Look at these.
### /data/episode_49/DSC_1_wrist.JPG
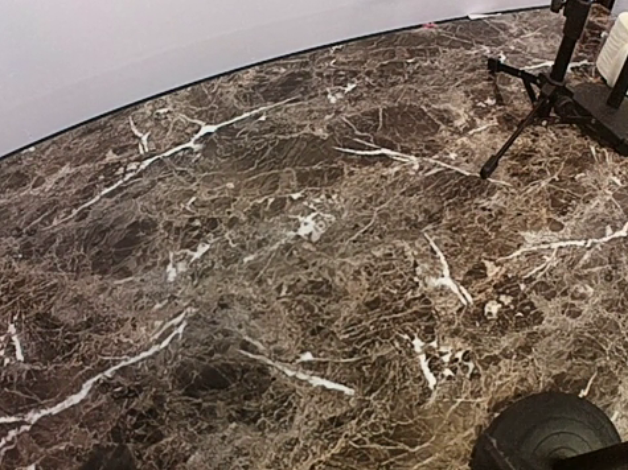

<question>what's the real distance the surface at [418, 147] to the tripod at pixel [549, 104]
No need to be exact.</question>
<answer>Somewhere around 15 cm.</answer>
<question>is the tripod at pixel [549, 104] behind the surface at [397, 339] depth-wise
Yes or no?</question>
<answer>Yes.</answer>
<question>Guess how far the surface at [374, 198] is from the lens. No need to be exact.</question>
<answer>Roughly 39 cm.</answer>
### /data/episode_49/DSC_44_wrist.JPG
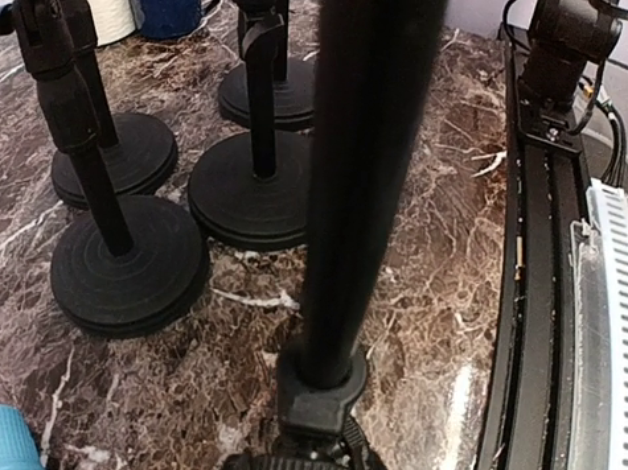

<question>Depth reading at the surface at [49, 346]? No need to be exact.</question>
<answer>Roughly 24 cm from the viewpoint.</answer>
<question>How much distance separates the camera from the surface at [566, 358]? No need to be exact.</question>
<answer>That's 26 cm.</answer>
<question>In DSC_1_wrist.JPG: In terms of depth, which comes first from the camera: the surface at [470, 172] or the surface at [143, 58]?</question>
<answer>It looks like the surface at [470, 172] is nearer.</answer>
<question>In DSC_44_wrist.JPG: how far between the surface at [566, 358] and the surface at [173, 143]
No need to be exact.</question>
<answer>That's roughly 33 cm.</answer>
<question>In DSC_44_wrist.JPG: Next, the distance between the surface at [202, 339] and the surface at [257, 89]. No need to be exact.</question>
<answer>About 15 cm.</answer>
